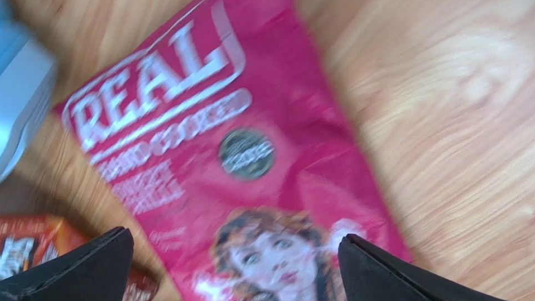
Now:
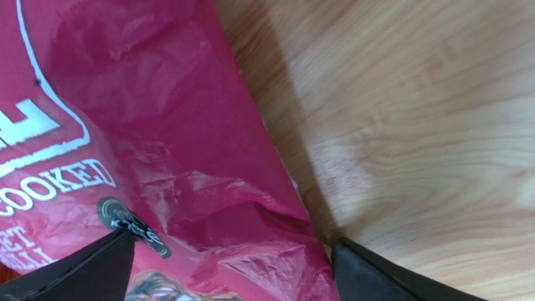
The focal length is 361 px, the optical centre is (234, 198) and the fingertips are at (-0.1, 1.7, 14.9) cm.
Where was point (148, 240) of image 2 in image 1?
[255, 160]
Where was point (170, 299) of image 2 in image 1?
[254, 235]
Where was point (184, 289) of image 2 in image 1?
[270, 215]
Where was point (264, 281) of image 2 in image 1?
[328, 183]
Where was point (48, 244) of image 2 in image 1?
[181, 176]
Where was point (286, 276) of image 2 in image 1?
[342, 173]
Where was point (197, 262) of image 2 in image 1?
[285, 173]
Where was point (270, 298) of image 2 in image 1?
[333, 200]
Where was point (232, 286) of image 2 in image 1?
[306, 199]
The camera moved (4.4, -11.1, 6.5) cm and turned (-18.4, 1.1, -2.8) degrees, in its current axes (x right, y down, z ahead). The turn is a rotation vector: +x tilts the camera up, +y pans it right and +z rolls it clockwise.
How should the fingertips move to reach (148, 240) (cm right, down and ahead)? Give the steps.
Match in image 1: (255, 160)
Lens distortion: small
Without the rotation = (255, 160) rotated by (18.4, -1.1, 2.8) degrees = (255, 35)
Shift in y = 35 − 240 = -205 px
Pixels from centre = 35 − 198 = -163 px
Depth = (focal length × move down − pixels from centre × move ahead) / shift = (361 × (-11.1) − (-163) × 6.5) / (-205) = (-4007.1 − (-1059.5)) / (-205) = -2947.6 / (-205) = 14.4 cm
Right of the camera = (x − centre x) × depth / focal length = (148 − 234) × 14.4 / 361 = -3.4 cm
Down from the camera = (y − centre y) × depth / focal length = (240 − 198) × 14.4 / 361 = 1.7 cm
Offset = (right, down, depth) − fingertips = (-3.4, 1.7, 14.4) − (-0.1, 1.7, 14.9) = (-3.3, 0.0, -0.5) cm
If I closed now, would that point be between the fingertips? maybe
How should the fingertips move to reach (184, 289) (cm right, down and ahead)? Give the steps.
Match in image 1: (270, 215)
Lens distortion: small
Without the rotation = (270, 215) rotated by (18.4, -1.1, 2.8) degrees = (266, 98)
Shift in y = 98 − 289 = -191 px
Pixels from centre = 98 − 198 = -100 px
Depth = (focal length × move down − pixels from centre × move ahead) / shift = (361 × (-11.1) − (-100) × 6.5) / (-191) = (-4007.1 − (-650)) / (-191) = -3357.1 / (-191) = 17.6 cm
Right of the camera = (x − centre x) × depth / focal length = (184 − 234) × 17.6 / 361 = -2.4 cm
Down from the camera = (y − centre y) × depth / focal length = (289 − 198) × 17.6 / 361 = 4.4 cm
Offset = (right, down, depth) − fingertips = (-2.4, 4.4, 17.6) − (-0.1, 1.7, 14.9) = (-2.3, 2.7, 2.7) cm
If I closed now, would that point be between the fingertips? no
